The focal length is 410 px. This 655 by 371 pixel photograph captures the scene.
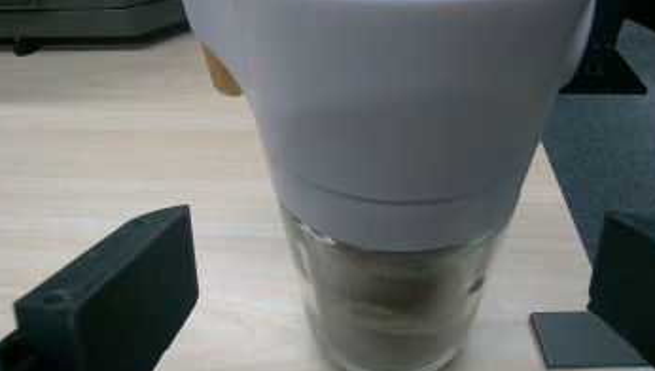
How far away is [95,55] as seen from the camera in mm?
334

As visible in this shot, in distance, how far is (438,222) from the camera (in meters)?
0.07

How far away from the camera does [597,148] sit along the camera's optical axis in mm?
1195

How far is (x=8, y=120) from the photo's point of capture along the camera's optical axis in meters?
0.27

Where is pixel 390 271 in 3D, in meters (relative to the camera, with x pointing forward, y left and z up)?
(0.082, -0.013, -0.017)

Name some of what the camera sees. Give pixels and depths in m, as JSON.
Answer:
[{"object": "white-capped shaker", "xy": [392, 135], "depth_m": 0.060}]

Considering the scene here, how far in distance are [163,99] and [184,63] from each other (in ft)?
0.16

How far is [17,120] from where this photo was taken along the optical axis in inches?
10.75

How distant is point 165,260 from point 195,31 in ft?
0.14

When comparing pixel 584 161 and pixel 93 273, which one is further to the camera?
pixel 584 161

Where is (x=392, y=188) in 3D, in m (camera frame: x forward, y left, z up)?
(0.065, -0.011, 0.000)

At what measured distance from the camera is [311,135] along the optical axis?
6.5 centimetres

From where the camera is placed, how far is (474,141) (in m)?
0.06

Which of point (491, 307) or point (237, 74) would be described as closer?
point (237, 74)

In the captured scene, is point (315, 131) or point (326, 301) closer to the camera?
point (315, 131)

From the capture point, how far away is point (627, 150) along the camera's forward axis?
1.18 m

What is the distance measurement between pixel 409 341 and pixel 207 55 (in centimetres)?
8.5

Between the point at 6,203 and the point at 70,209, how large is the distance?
0.04m
